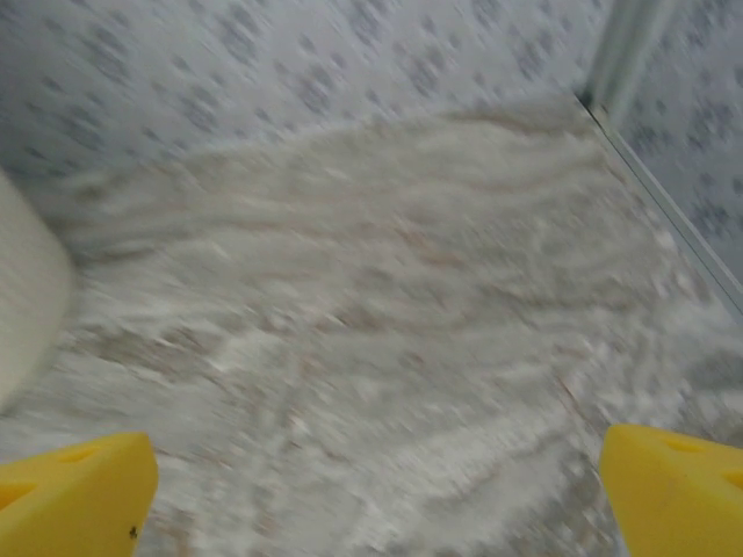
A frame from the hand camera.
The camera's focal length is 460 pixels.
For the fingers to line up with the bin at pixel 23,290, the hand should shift 23.7 centimetres to the left.
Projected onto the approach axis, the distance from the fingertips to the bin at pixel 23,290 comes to 20.3 centimetres.
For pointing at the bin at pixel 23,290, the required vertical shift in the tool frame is down.
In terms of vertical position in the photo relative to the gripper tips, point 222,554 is further down.
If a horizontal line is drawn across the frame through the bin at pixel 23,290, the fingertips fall below it.
